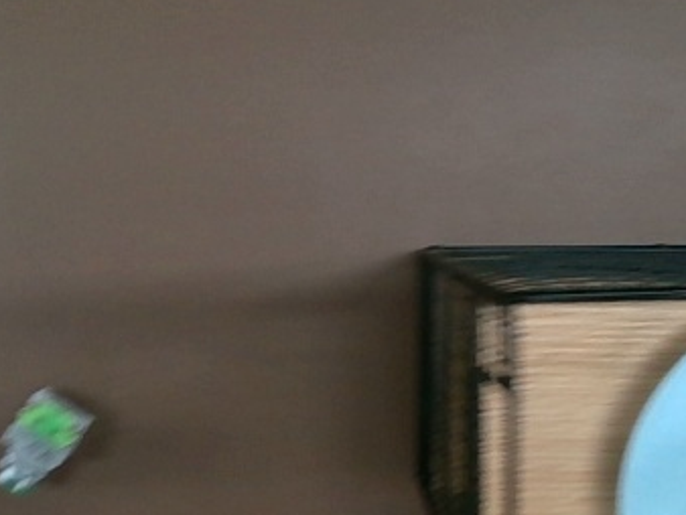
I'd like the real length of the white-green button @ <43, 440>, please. Approximately 2.8 in.
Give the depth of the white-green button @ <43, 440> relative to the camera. Somewhere near 19.3 in.
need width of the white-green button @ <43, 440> 1.6 in or so.
